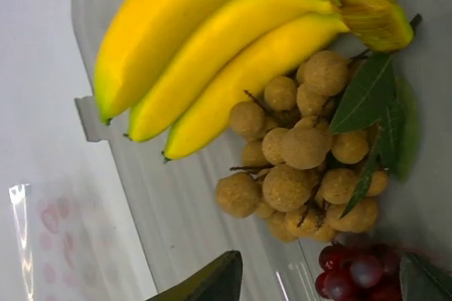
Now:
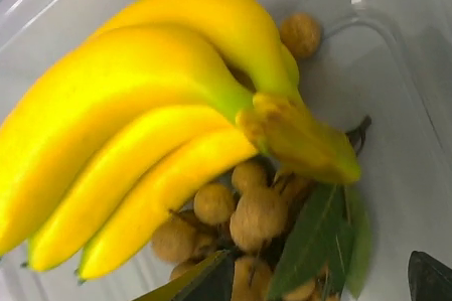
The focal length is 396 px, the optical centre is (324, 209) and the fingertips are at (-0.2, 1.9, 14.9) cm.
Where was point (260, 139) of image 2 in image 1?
out of view
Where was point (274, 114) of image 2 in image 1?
out of view
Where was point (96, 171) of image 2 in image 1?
[190, 50]
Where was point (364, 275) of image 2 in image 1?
[411, 162]
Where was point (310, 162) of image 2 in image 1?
[371, 7]
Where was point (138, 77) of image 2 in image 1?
out of view
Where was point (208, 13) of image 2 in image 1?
out of view
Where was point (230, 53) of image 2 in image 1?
out of view
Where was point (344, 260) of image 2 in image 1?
[394, 139]
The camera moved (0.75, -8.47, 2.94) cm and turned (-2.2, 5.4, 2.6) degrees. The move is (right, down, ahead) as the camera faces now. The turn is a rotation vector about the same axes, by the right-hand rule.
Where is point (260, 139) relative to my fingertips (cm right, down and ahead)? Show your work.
Match in image 1: out of view, so can't triangulate
Estimated depth ≈ 15.2 cm
Right of the camera = (x - centre x) × depth / focal length = (260 - 324) × 15.2 / 396 = -2.5 cm
Down from the camera = (y - centre y) × depth / focal length = (139 - 209) × 15.2 / 396 = -2.7 cm
Offset = (right, down, depth) - fingertips = (-2.5, -2.7, 15.2) - (-0.2, 1.9, 14.9) = (-2.3, -4.6, 0.3) cm
Between the fingers? no
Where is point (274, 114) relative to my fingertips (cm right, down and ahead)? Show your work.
Match in image 1: out of view, so can't triangulate
Estimated depth ≈ 15.2 cm
Right of the camera = (x - centre x) × depth / focal length = (274 - 324) × 15.2 / 396 = -1.9 cm
Down from the camera = (y - centre y) × depth / focal length = (114 - 209) × 15.2 / 396 = -3.6 cm
Offset = (right, down, depth) - fingertips = (-1.9, -3.6, 15.2) - (-0.2, 1.9, 14.9) = (-1.7, -5.5, 0.3) cm
Between the fingers? no
